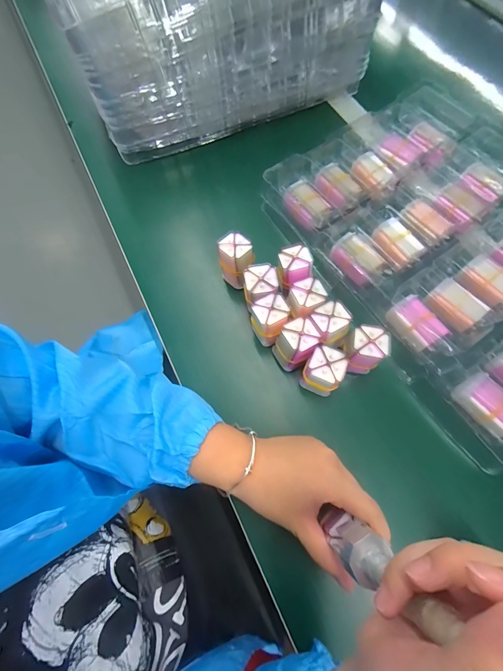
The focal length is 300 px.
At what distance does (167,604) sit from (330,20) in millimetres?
711

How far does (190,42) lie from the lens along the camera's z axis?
0.357m

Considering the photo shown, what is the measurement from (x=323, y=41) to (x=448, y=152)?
23.4cm

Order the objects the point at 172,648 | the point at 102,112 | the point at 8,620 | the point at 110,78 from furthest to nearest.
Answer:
the point at 102,112
the point at 110,78
the point at 172,648
the point at 8,620

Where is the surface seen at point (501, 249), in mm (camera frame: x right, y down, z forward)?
(293, -101, 350)

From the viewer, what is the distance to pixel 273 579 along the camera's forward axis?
1.012 ft

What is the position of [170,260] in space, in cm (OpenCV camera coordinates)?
(-11.5, -10.5, 42.3)

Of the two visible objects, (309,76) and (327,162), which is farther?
(309,76)

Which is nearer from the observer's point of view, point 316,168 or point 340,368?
point 340,368

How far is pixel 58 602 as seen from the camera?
0.620 ft

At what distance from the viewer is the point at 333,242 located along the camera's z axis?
362 mm

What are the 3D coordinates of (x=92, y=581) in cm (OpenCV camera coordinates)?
(-11.4, 17.7, 21.5)

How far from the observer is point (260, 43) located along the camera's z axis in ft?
1.267

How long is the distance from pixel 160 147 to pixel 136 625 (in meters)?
0.541

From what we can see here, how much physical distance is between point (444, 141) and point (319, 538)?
0.473m

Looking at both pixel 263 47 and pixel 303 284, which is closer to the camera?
pixel 303 284

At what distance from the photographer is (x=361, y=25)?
0.416 meters

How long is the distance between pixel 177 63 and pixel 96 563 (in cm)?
52.5

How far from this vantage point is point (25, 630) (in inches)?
6.60

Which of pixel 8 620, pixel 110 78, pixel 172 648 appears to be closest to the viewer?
pixel 8 620

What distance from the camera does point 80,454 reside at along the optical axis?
25.0 centimetres

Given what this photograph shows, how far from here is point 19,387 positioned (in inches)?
9.32

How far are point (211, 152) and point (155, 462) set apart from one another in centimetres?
46.1
